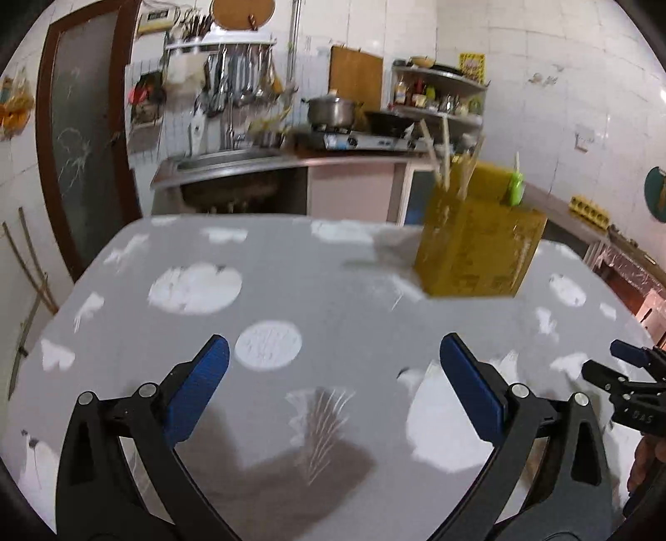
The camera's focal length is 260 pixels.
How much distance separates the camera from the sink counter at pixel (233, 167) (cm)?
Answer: 81.8 cm
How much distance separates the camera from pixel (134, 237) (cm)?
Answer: 34.3 cm
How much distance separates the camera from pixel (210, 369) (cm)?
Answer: 8.9 cm
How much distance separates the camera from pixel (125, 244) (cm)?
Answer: 32.3 cm
